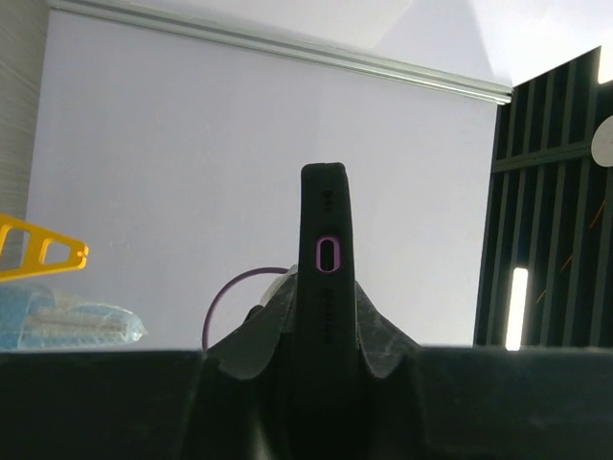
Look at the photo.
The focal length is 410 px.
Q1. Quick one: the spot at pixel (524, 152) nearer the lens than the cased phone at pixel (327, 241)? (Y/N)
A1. N.

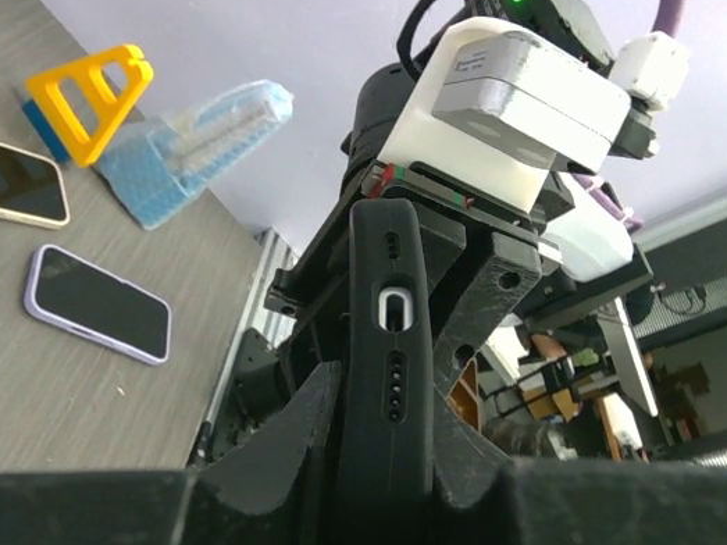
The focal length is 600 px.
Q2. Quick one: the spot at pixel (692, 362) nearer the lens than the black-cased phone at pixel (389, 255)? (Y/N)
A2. N.

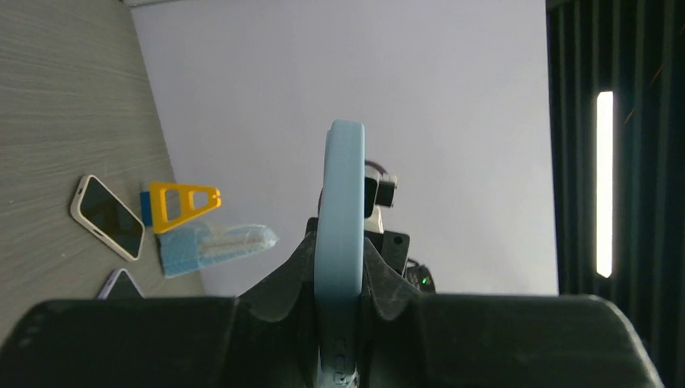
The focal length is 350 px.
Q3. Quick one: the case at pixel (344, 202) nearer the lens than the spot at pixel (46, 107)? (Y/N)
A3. Y.

